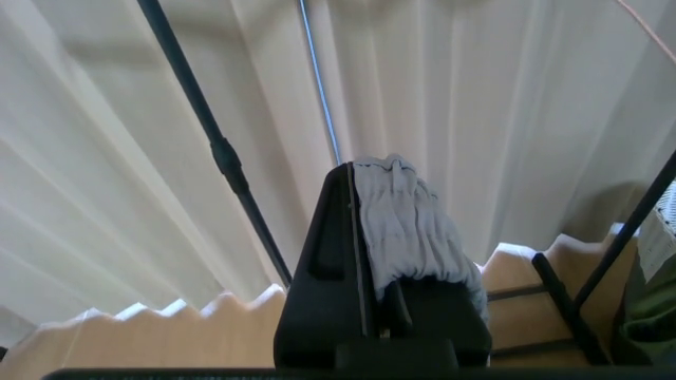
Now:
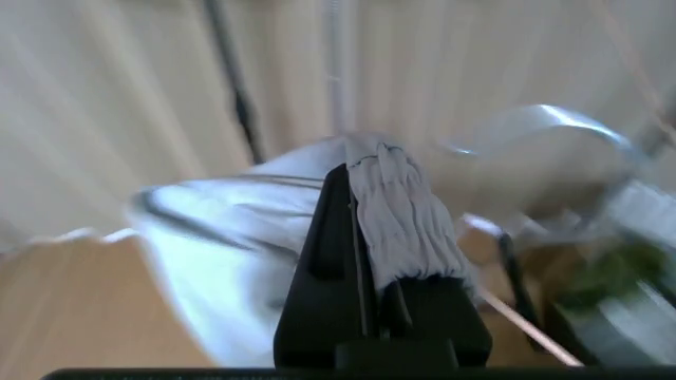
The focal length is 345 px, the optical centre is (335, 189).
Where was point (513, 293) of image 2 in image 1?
[565, 321]
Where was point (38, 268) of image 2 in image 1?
[46, 358]
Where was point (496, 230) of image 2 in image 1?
[529, 251]
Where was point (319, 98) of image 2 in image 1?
[315, 138]
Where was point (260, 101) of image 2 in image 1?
[253, 151]
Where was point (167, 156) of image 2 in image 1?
[166, 222]
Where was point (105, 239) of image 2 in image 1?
[116, 317]
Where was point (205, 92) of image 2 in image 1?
[195, 149]
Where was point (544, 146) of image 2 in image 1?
[568, 153]
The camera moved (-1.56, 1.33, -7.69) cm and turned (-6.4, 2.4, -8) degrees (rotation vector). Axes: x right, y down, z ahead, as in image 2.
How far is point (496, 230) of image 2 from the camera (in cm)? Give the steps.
Match in image 1: (529, 251)
Lens distortion: small
Corrected for the turn = (529, 251) rotated by (6.4, -2.4, 8) degrees = (500, 235)
Parallax in y = 235 - 230 = 5 px, too small to triangulate
Depth: about 131.6 cm
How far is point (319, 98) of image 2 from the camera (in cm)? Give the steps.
Match in image 1: (315, 138)
Lens distortion: small
Corrected for the turn = (315, 138) rotated by (6.4, -2.4, 8) degrees = (310, 94)
Parallax in x = 310 - 319 = -9 px, too small to triangulate
Depth: about 82.7 cm
